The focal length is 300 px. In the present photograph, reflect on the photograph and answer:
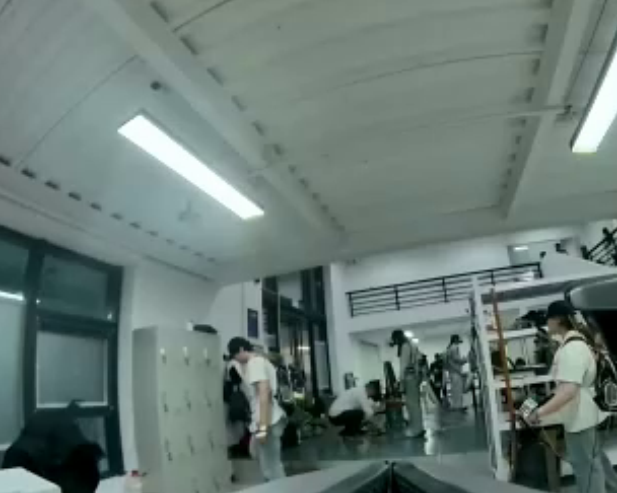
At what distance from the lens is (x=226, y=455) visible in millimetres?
3091

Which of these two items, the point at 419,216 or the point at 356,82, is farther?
the point at 419,216

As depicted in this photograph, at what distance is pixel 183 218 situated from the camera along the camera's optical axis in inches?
100.26

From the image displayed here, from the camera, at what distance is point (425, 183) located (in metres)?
2.844

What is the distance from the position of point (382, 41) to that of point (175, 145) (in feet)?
4.255

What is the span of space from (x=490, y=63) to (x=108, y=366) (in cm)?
430.6

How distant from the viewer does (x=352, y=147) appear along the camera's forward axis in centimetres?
244.1

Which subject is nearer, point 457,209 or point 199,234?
point 457,209

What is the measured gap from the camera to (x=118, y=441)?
2.779 meters

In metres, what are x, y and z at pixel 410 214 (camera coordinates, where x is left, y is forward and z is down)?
(-1.141, 3.378, -0.397)

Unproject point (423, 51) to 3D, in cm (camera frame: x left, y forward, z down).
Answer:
(-60.1, 163.3, -117.9)

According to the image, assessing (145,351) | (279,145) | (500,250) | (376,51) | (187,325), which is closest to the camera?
(376,51)

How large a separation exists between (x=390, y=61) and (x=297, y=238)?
251.0 cm

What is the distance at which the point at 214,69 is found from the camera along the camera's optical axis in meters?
1.813

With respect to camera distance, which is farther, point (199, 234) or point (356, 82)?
point (199, 234)

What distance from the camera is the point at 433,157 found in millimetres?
2495

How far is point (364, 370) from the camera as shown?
4848mm

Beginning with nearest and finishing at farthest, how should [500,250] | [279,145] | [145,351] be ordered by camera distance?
[279,145]
[145,351]
[500,250]

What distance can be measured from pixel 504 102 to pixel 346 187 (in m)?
1.552

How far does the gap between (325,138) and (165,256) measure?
2.512 m

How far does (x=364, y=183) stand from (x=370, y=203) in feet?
1.252

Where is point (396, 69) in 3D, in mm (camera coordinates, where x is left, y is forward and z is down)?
(-486, 1775, -1110)

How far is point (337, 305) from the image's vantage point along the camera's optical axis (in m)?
5.192
